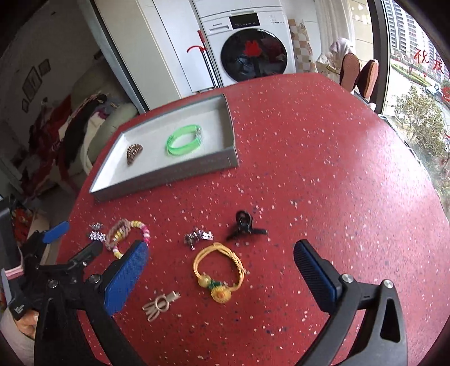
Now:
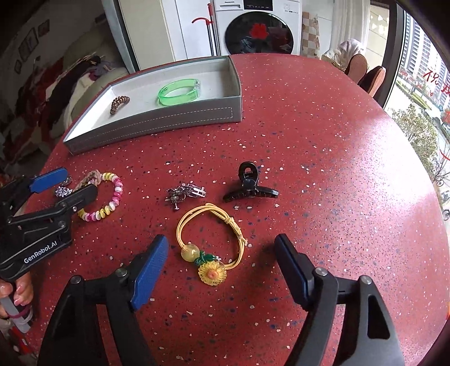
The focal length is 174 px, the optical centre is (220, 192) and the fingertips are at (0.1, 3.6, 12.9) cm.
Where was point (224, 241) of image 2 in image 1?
[229, 270]
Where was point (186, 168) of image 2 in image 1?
[197, 214]
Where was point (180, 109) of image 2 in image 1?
[187, 163]
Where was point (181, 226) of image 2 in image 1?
[197, 262]
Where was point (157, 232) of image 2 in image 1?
[180, 267]
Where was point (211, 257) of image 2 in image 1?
[218, 283]
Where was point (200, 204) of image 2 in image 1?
[209, 244]
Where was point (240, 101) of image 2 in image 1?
[234, 150]
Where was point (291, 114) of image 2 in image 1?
[282, 149]
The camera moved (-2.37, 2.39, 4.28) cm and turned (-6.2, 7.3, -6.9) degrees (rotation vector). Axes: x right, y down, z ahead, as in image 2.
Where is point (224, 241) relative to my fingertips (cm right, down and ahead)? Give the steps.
Same point in image 1: (229, 270)
Lens distortion: small
Without the rotation = (229, 270) rotated by (6.2, -7.3, 6.9) degrees = (199, 248)
Parallax in x = 199 - 224 = -25 px
Pixels from centre = 199 - 220 = -21 px
Depth = (focal length * move right - pixels from centre * move ahead) / parallax = (174 * (-2.37) - (-21) * 4.28) / (-25) = (-412.38 - (-89.88)) / (-25) = -322.5 / (-25) = 12.9 cm
Right of the camera = (x - centre x) * depth / focal length = (224 - 220) * 12.9 / 174 = 0.3 cm
Down from the camera = (y - centre y) * depth / focal length = (241 - 192) * 12.9 / 174 = 3.6 cm
From the fingertips = (right, down, depth) - fingertips = (0.3, 3.6, 12.9) - (0.1, 3.6, 12.9) = (0.2, 0.0, 0.0) cm
Would the fingertips close on that exact spot? yes
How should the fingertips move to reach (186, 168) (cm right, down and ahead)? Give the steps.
Same point in image 1: (197, 214)
Lens distortion: too large to triangulate
Depth by eye: about 16.9 cm
Right of the camera = (x - centre x) * depth / focal length = (186 - 220) * 16.9 / 174 = -3.3 cm
Down from the camera = (y - centre y) * depth / focal length = (168 - 192) * 16.9 / 174 = -2.3 cm
From the fingertips = (right, down, depth) - fingertips = (-3.3, -2.3, 16.9) - (0.1, 3.6, 12.9) = (-3.4, -5.9, 4.0) cm
Would the fingertips close on that exact spot? no
